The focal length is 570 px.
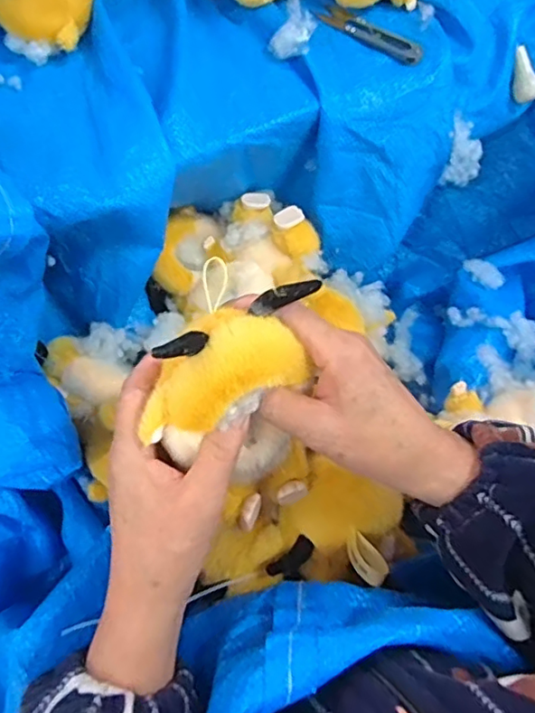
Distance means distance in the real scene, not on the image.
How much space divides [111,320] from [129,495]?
222 mm

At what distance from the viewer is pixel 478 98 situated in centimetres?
48.5

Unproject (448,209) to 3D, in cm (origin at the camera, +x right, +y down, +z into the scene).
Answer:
(19.7, -16.2, 62.0)

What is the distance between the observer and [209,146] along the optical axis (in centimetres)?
40.6

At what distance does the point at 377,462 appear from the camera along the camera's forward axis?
29.6 cm

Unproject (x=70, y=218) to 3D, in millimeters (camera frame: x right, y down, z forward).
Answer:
(-134, -94, 373)

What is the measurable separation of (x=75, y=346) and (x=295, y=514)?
21.9 centimetres

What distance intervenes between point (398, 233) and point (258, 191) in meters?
0.139

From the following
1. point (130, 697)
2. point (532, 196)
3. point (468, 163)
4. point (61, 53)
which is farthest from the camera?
point (532, 196)

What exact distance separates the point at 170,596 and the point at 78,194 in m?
0.255

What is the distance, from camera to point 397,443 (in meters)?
0.293

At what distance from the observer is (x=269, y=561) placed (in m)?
0.394

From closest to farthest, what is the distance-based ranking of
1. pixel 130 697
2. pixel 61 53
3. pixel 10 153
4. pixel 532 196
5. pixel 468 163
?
pixel 130 697
pixel 10 153
pixel 61 53
pixel 468 163
pixel 532 196

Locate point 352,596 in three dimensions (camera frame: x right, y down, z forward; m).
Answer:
(0.047, 0.134, 0.338)

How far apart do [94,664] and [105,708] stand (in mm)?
22

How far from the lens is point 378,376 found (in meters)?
0.298

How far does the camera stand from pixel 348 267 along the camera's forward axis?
21.71 inches

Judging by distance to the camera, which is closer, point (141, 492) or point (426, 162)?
point (141, 492)

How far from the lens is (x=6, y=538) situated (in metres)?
0.498

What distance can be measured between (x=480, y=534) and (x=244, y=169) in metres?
0.315

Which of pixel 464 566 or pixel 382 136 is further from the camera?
pixel 382 136

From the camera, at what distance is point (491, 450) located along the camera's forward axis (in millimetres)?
301

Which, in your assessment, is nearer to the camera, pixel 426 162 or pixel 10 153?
pixel 10 153
